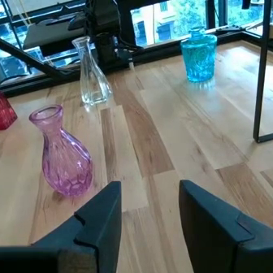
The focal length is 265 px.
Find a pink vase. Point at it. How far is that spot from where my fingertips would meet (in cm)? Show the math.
Where the fingertips would meet: pixel (151, 191), depth ~ 10.9 cm
Pink vase: pixel (60, 154), depth ~ 30.2 cm
Forward = object depth - fingertip depth = 30.2 - 10.9 = 19.3 cm
Right of the fingertips ~ -8.6 cm
Down from the fingertips ~ -0.9 cm
Distance = sqrt(forward**2 + right**2 + down**2) = sqrt(19.3**2 + (-8.6)**2 + (-0.9)**2) = 21.1 cm
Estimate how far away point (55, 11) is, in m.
2.976
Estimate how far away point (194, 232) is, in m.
0.085
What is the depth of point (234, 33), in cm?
71.9
